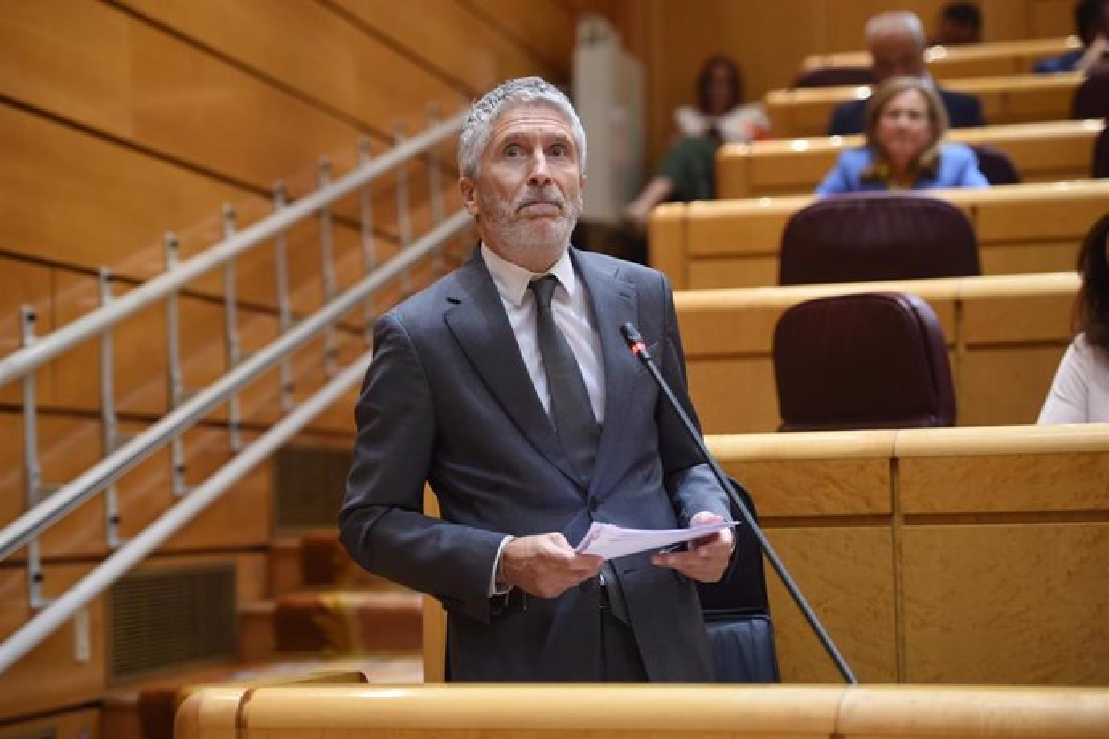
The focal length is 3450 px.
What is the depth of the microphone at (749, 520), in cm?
246.5
